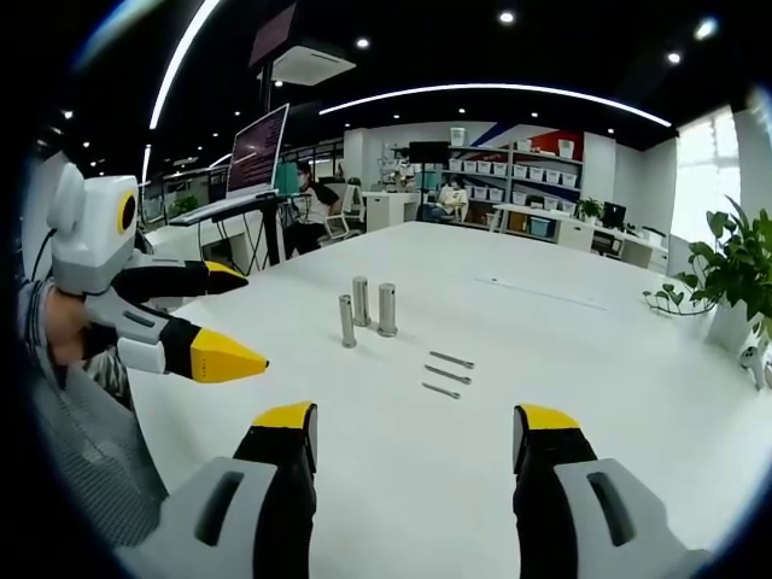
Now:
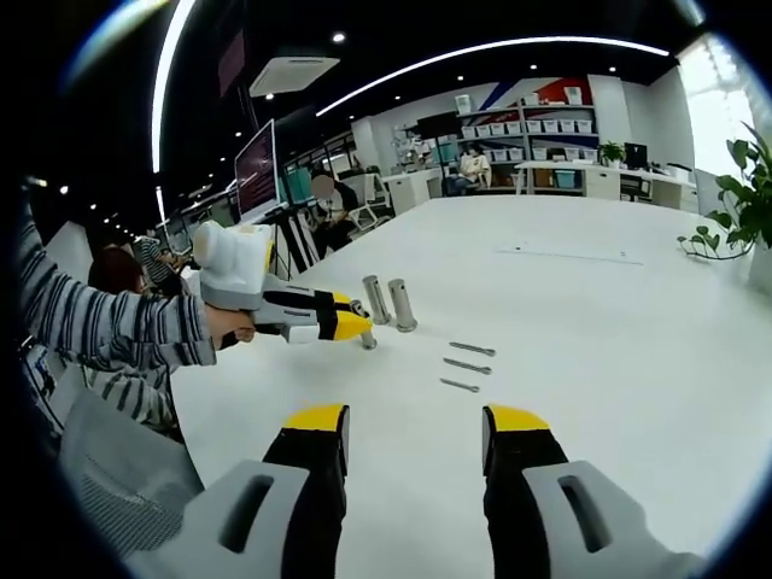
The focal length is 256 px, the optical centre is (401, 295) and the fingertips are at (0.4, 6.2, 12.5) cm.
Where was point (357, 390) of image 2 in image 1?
[335, 385]
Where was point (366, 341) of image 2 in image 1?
[346, 339]
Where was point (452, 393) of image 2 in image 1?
[432, 397]
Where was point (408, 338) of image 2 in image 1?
[388, 342]
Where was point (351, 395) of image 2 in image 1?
[329, 389]
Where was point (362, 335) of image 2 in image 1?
[343, 333]
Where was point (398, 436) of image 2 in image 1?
[379, 433]
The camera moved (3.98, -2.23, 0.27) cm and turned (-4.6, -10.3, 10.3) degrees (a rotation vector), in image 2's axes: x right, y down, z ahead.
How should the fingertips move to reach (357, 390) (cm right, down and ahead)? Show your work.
Same point in image 1: (335, 385)
Lens distortion: small
Corrected for the turn = (335, 385) rotated by (4.6, 10.3, -10.3) degrees = (398, 366)
Shift in x = 398 − 357 = 41 px
Pixels from centre = 398 − 401 = -3 px
Depth = (focal length × move right − pixels from centre × move ahead) / shift = (256 × 3.98 − (-3) × 0.27) / 41 = (1018.88 − (-0.81)) / 41 = 1019.69 / 41 = 24.9 cm
Right of the camera ≈ -4.5 cm
Down from the camera ≈ 9.8 cm
Offset = (right, down, depth) − fingertips = (-4.5, 9.8, 24.9) − (0.4, 6.2, 12.5) = (-4.9, 3.6, 12.4) cm
If I closed now, would that point be between the fingertips? no
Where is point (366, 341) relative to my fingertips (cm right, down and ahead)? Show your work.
Same point in image 1: (346, 339)
Lens distortion: small
Corrected for the turn = (346, 339) rotated by (4.6, 10.3, -10.3) degrees = (400, 322)
Shift in x = 400 − 366 = 34 px
Pixels from centre = 400 − 401 = -1 px
Depth = (focal length × move right − pixels from centre × move ahead) / shift = (256 × 3.98 − (-1) × 0.27) / 34 = (1018.88 − (-0.27)) / 34 = 1019.15 / 34 = 30.0 cm
Right of the camera ≈ -4.2 cm
Down from the camera ≈ 5.6 cm
Offset = (right, down, depth) − fingertips = (-4.2, 5.6, 30.0) − (0.4, 6.2, 12.5) = (-4.6, -0.6, 17.5) cm
If I closed now, would that point be between the fingertips? no
